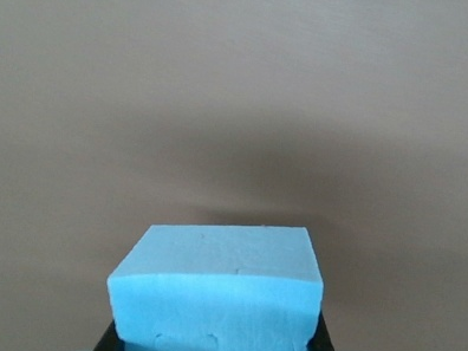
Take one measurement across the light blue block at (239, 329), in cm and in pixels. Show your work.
Physical size ≈ 5.8 cm
Opposite edges: (117, 329), (314, 329)
Apparent size = 314 - 117 = 197 px
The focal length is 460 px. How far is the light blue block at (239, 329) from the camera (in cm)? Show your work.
Depth = focal length * physical size / apparent size = 460 * 5.8 / 197 = 13.5 cm
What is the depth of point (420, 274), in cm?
25.7
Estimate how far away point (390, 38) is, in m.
0.23
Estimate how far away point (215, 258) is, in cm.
13.6
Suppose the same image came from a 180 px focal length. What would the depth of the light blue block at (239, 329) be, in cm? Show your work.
Depth = focal length * physical size / apparent size = 180 * 5.8 / 197 = 5.3 cm
